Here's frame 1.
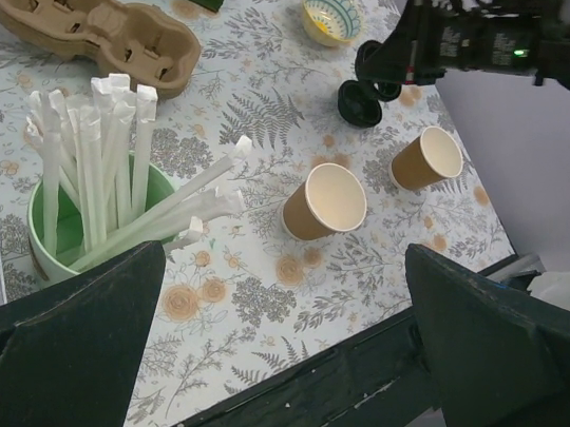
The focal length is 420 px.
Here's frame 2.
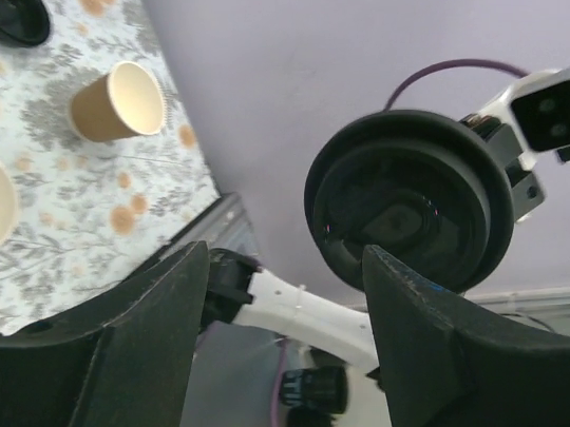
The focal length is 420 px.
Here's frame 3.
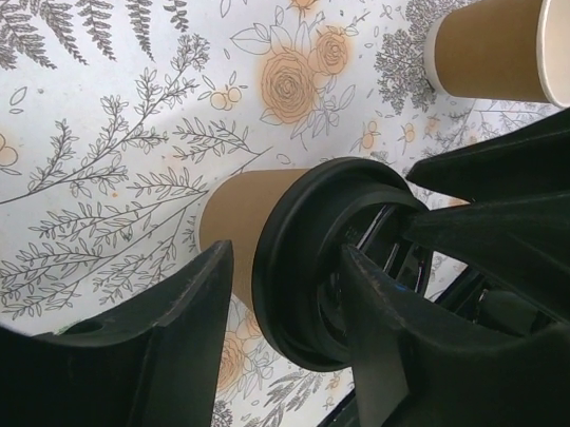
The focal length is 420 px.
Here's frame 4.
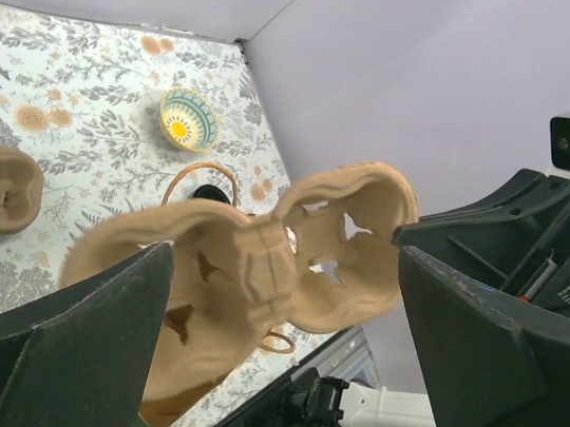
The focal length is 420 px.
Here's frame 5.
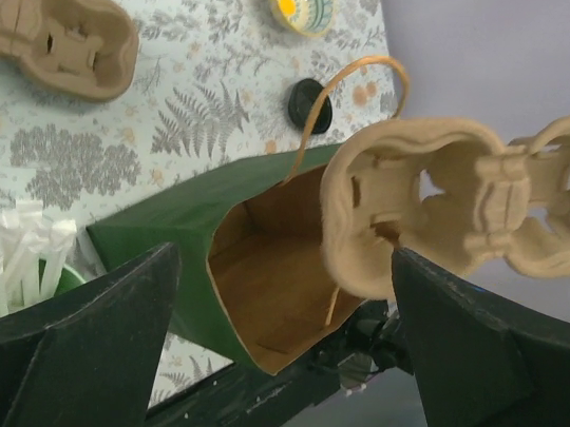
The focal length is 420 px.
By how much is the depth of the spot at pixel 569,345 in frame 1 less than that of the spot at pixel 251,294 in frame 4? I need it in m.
0.177 meters

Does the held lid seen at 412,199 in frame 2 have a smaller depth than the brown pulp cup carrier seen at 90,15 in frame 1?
Yes

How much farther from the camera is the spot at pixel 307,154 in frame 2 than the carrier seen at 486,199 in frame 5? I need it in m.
0.500 meters

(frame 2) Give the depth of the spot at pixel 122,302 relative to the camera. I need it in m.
0.090 meters

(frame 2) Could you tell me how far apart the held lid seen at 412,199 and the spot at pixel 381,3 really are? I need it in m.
0.524 meters

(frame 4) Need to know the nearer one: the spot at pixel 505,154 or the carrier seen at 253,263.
The carrier seen at 253,263

